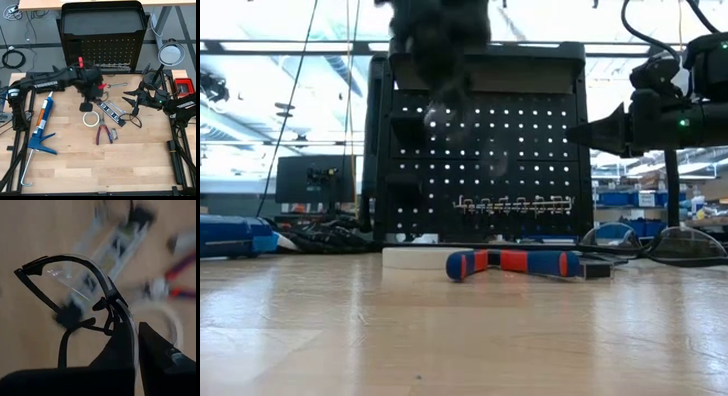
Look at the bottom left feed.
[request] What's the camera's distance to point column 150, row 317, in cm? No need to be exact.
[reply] I'd estimate 28 centimeters.
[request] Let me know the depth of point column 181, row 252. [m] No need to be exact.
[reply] Estimated at 0.28 meters.
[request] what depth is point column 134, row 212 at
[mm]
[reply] The depth is 288 millimeters.
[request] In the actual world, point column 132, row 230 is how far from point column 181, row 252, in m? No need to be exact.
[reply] They're about 0.09 meters apart.
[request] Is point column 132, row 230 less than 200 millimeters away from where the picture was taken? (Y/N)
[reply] N
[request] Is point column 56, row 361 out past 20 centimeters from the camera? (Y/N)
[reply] Y
